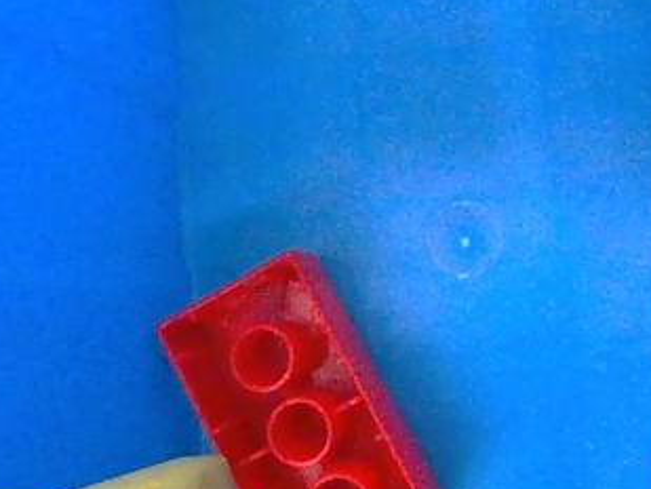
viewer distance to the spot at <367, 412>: 17cm
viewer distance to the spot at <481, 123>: 18cm
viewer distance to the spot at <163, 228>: 19cm
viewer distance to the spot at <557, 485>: 17cm
